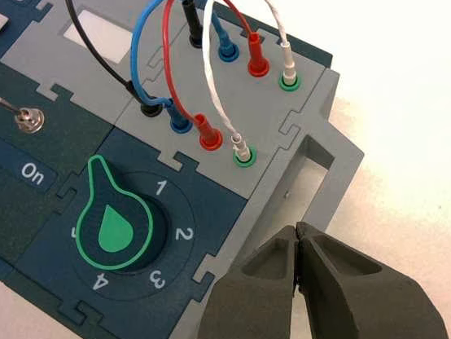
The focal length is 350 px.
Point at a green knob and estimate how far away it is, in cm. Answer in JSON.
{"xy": [114, 223], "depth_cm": 18.2}
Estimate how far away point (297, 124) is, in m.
0.215
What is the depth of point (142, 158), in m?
0.212
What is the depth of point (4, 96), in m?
0.227
